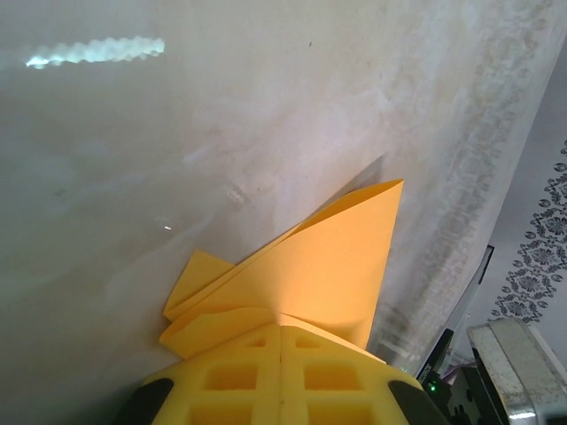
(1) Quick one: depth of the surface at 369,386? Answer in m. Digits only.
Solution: 0.062
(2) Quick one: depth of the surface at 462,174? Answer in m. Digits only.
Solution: 0.214
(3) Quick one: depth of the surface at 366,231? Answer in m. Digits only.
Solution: 0.113
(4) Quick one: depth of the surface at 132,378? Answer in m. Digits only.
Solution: 0.063
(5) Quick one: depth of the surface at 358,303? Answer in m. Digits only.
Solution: 0.131
